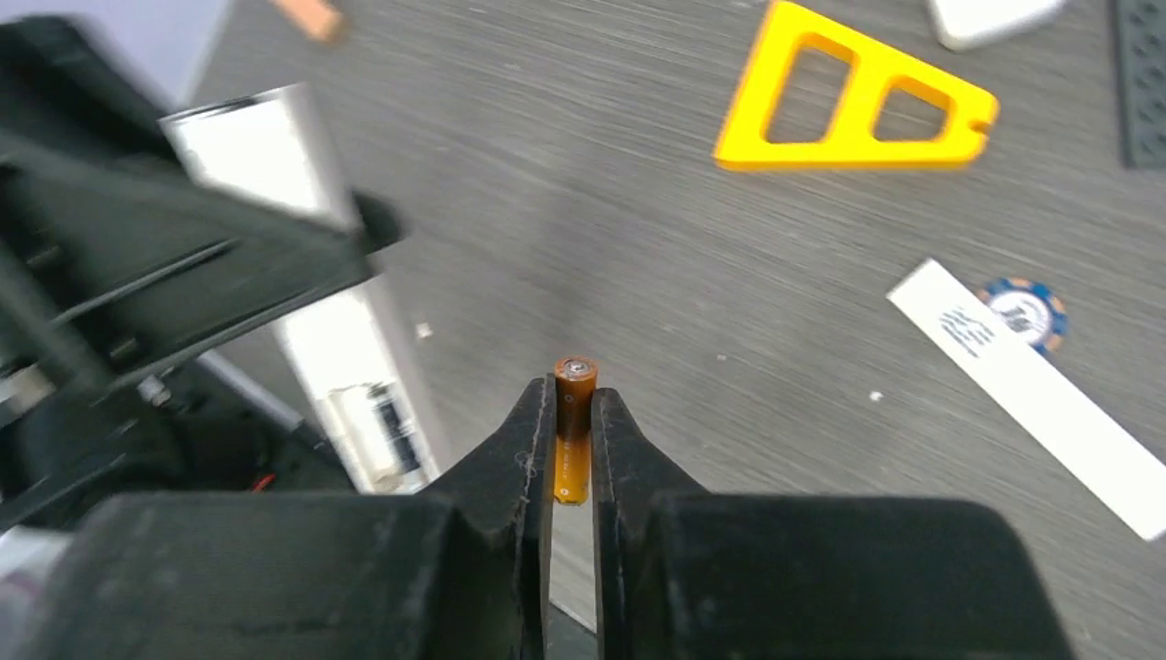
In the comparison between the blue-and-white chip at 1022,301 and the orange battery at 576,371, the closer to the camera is the orange battery.
